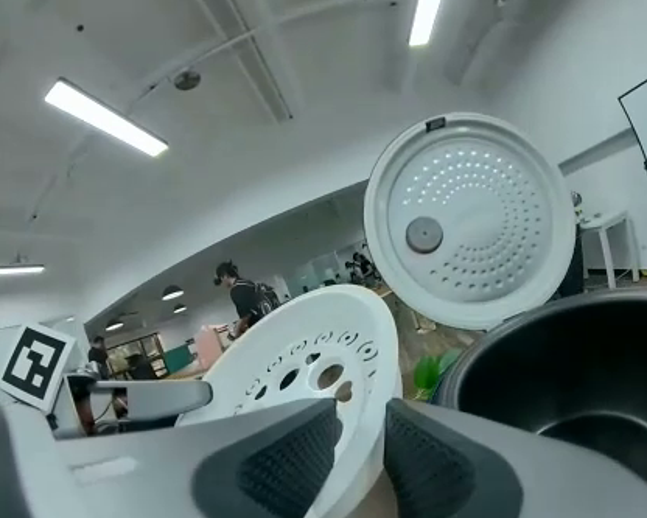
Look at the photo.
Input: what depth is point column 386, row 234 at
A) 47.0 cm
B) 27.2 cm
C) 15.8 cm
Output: B
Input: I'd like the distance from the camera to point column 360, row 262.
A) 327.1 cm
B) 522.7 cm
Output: B
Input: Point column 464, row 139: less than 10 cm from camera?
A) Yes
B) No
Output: B
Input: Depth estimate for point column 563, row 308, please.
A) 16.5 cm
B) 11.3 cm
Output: A
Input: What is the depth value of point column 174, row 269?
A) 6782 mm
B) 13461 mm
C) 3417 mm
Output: C
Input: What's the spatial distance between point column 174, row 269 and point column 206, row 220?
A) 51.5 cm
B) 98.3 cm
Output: B
